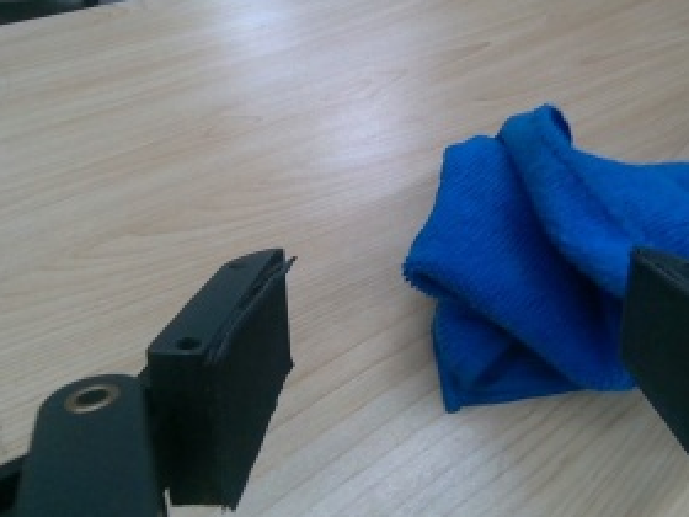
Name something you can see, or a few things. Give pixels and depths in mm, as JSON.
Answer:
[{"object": "cloth", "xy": [567, 279], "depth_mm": 161}]

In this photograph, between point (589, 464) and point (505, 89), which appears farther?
point (505, 89)

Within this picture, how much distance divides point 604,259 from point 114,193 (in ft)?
0.702

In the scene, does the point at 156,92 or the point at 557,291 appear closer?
the point at 557,291

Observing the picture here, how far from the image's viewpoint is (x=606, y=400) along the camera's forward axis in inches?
7.04

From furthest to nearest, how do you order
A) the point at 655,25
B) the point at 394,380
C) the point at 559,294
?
the point at 655,25
the point at 394,380
the point at 559,294

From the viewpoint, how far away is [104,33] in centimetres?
36.4

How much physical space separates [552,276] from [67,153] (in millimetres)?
239

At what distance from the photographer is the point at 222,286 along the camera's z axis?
0.088m

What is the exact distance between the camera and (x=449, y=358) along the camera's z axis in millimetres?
176

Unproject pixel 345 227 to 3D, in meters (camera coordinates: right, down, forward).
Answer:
(0.001, -0.014, 0.239)

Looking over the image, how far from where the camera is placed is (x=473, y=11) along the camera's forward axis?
392 mm

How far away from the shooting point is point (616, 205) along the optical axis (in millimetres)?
153

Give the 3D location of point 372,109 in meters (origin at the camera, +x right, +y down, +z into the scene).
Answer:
(0.017, -0.084, 0.303)

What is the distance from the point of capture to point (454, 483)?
0.534 ft

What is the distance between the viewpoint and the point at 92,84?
1.052ft

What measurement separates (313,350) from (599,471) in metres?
0.104

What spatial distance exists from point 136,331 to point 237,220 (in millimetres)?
65
